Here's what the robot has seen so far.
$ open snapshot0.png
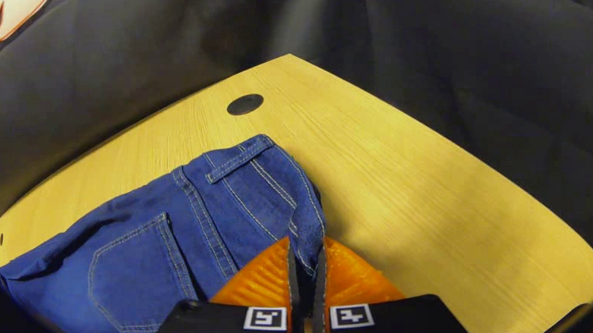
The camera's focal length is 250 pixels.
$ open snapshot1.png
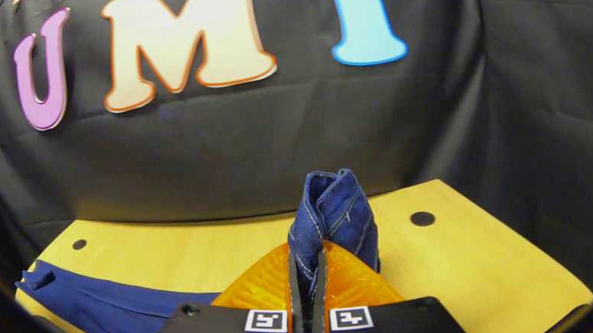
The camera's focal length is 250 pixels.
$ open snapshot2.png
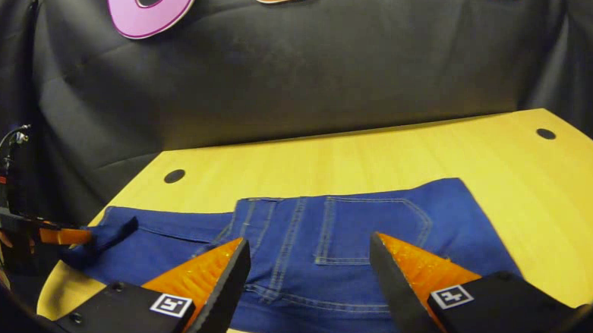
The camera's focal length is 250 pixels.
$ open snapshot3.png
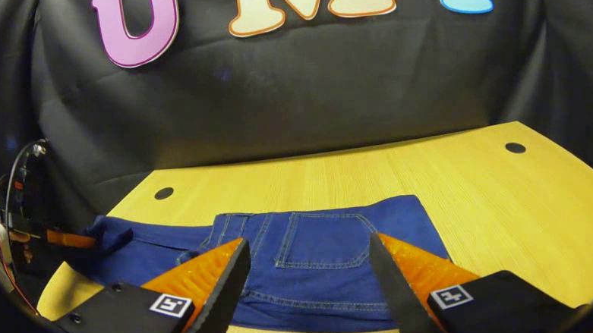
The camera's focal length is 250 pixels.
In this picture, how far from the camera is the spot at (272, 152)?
0.586 m

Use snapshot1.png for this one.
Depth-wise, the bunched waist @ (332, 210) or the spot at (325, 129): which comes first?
the bunched waist @ (332, 210)

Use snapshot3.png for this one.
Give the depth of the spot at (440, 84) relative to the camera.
0.460 m

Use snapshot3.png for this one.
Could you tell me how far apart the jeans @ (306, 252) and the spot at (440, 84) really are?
0.494 m

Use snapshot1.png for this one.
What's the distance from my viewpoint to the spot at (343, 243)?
0.147 m

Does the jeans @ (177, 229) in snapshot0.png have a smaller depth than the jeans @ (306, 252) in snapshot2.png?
yes

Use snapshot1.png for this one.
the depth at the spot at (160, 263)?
0.418 m

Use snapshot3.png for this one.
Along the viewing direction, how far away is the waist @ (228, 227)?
0.374 m

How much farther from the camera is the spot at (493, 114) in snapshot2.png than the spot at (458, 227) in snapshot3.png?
0.177 m

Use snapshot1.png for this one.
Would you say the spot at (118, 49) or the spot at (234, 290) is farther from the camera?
the spot at (118, 49)

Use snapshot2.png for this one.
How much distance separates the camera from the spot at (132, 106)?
0.497 m

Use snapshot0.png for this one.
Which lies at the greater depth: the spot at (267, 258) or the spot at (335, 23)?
the spot at (335, 23)

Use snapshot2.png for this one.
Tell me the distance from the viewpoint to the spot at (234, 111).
0.507 m

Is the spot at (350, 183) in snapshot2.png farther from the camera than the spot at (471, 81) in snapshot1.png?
no

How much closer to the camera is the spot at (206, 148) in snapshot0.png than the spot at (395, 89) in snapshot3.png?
0.207 m

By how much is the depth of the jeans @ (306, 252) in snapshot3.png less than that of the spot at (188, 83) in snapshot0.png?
0.091 m

